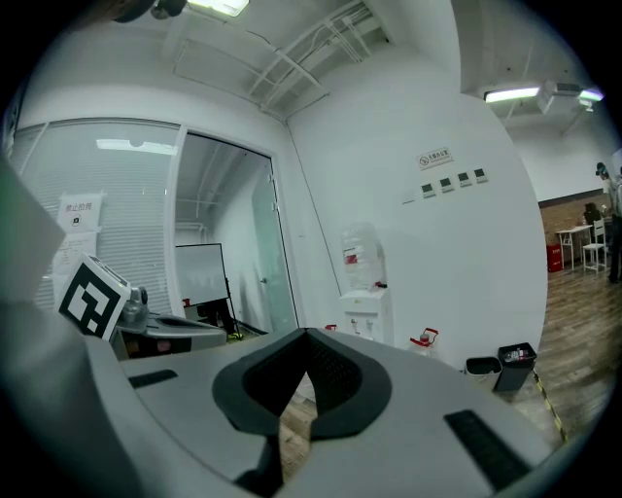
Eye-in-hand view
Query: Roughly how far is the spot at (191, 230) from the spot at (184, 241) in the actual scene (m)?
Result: About 0.39 metres
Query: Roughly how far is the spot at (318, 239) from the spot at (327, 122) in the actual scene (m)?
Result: About 1.27 metres
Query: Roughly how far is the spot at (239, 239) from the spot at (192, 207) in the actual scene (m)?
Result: About 2.10 metres
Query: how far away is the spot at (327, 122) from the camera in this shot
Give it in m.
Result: About 1.26 metres
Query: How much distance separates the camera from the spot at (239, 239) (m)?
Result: About 2.47 metres
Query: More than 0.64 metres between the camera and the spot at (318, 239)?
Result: Yes
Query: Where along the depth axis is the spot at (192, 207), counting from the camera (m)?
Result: About 3.13 metres
